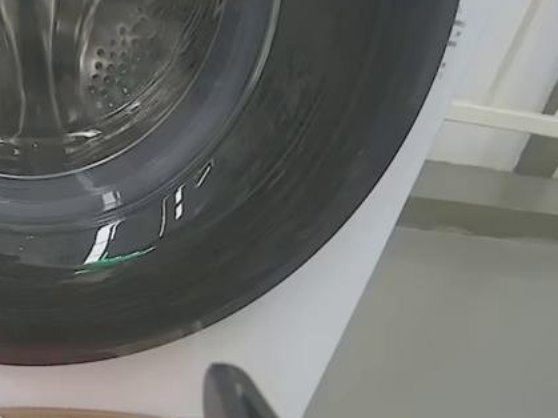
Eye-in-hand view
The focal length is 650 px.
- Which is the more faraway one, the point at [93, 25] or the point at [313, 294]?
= point at [313, 294]
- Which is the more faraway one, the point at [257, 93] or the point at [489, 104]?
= point at [489, 104]
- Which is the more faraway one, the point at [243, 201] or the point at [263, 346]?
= point at [263, 346]
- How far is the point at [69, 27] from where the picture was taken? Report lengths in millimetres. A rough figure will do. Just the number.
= 463
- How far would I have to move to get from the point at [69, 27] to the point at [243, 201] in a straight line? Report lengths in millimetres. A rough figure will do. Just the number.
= 174
